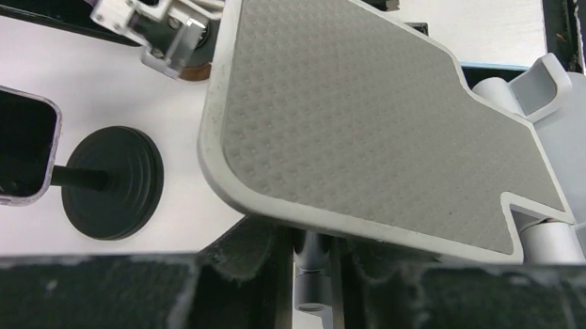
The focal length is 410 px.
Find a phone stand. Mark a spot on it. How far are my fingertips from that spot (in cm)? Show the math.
Where the fingertips would meet: pixel (314, 180), depth ≈ 14.9 cm
Phone stand: pixel (109, 180), depth ≈ 38.7 cm
Ahead = object depth - fingertip depth = 38.7 - 14.9 = 23.8 cm
Right of the fingertips ≈ -19.9 cm
Down from the fingertips ≈ 3.0 cm
Straight-line distance = sqrt(ahead^2 + right^2 + down^2) = sqrt(23.8^2 + (-19.9)^2 + 3.0^2) = 31.2 cm
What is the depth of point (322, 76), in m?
0.079
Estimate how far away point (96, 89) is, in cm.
43.6
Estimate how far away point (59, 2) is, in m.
0.292
